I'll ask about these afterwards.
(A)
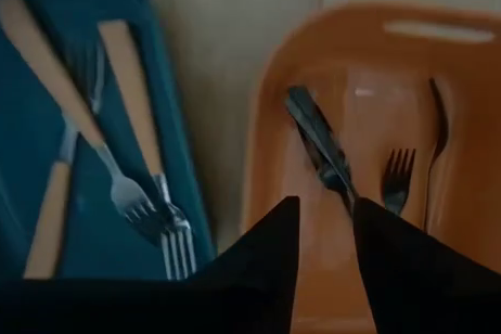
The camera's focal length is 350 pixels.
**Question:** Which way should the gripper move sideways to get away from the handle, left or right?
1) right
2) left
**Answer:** 1

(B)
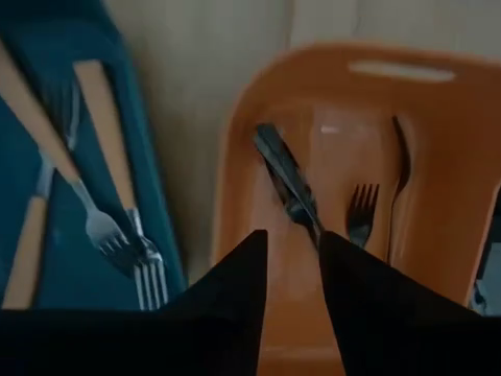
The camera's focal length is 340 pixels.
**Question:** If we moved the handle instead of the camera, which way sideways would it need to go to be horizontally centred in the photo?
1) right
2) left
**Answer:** 1

